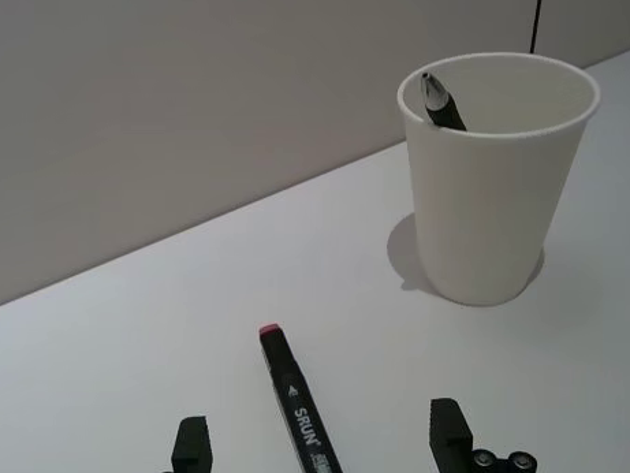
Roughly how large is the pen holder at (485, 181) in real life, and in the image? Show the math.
True size ~ 12.2 cm
Edge pixels: (429, 279), (514, 54)
Apparent size = sqrt((514 - 429)**2 + (279 - 54)**2) = 241 px
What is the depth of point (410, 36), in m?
0.39
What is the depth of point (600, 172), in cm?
37.5
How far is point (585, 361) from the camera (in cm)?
25.9
